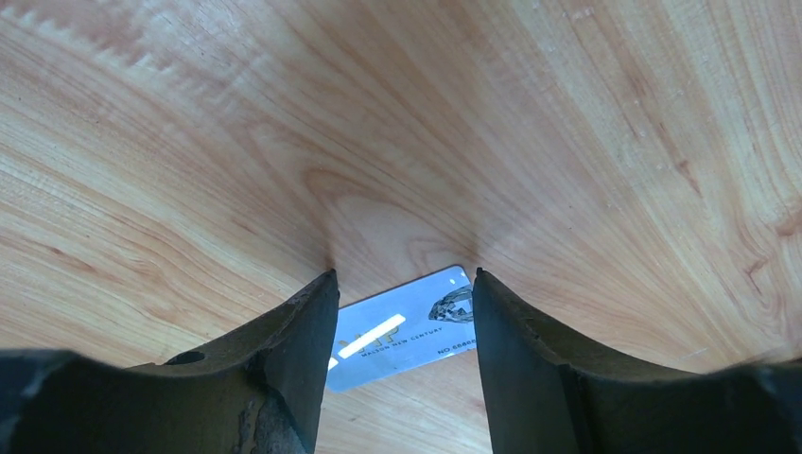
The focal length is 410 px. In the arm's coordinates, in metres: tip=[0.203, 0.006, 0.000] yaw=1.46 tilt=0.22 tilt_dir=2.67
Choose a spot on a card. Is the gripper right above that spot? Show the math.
Card: pixel (402, 326)
Going straight down, the gripper lands at: (404, 278)
Gap right in the image ≈ 0.000 m
Gap up in the image ≈ -0.029 m
Image right, in the arm's axes = (cos(yaw), sin(yaw)) = (cos(1.46), sin(1.46)) = (0.111, 0.994)
Image up, in the arm's axes = (-sin(yaw), cos(yaw)) = (-0.994, 0.111)
Move = gap right × image right + gap up × image up = 0.000 × (0.111, 0.994) + (-0.029) × (-0.994, 0.111) = (0.029, -0.003) m
New position = tip + move = (0.203, 0.006) + (0.029, -0.003) = (0.232, 0.003) m
Distance to move = √(0.029² + (-0.003)²) = 0.029 m
Lined up (within 0.02 m)? 0.029 ≥ 0.02, so no
